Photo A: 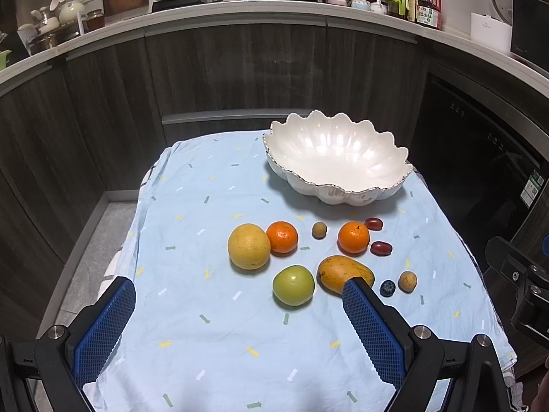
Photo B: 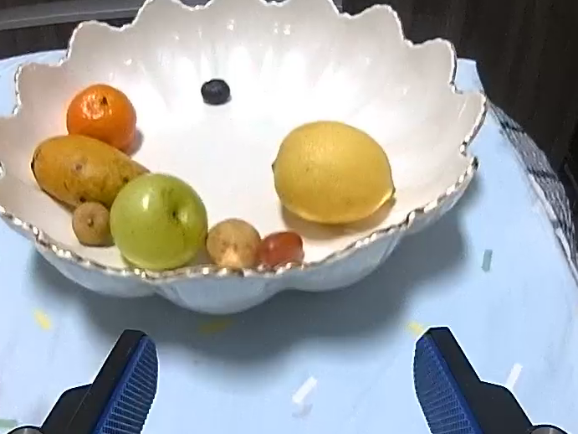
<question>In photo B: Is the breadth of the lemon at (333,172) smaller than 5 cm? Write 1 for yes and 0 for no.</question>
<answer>0</answer>
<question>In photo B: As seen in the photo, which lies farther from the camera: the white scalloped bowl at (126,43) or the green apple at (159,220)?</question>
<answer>The white scalloped bowl is the farther one.</answer>
